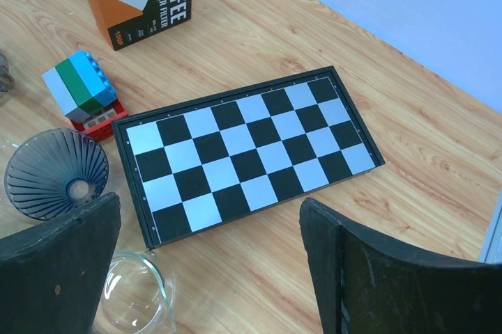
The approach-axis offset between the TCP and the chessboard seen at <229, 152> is 164 mm.
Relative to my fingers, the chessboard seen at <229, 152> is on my right.
